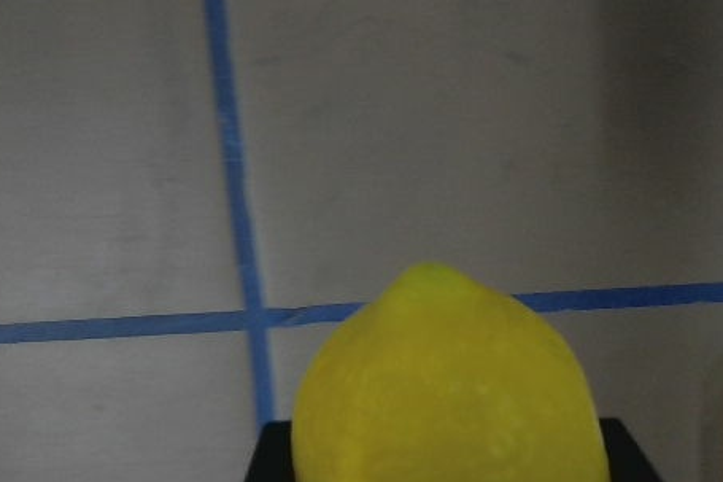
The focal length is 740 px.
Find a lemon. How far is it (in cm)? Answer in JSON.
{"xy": [448, 444], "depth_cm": 12.7}
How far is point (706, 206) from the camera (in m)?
0.339
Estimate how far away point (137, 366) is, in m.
0.358
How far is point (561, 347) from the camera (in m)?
0.150
